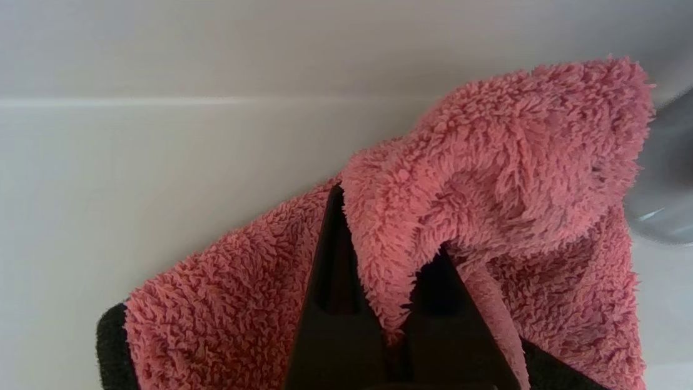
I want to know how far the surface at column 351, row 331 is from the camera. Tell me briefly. 3 in.
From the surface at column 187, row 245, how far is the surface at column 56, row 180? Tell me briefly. approx 2 in
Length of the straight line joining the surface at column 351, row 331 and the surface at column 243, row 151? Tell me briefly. The distance is about 4 in.
